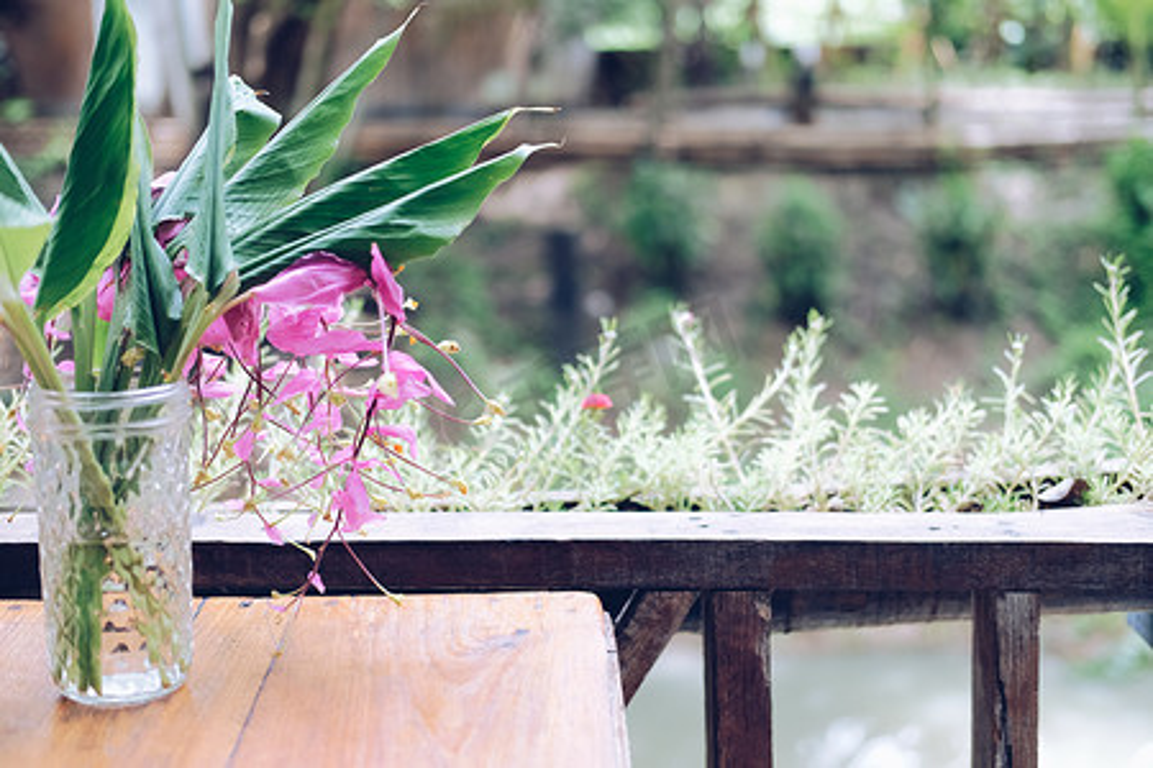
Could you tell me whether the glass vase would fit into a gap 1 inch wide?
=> no
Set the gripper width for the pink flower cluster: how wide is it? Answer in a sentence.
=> To grasp the pink flower cluster, the gripper must open about 4.3 inches.
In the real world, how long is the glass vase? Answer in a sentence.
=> The longest side of the glass vase is approximately 5.5 inches.
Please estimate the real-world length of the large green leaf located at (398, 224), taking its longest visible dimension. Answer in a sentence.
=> The length of the large green leaf located at (398, 224) is about 5.8 inches.
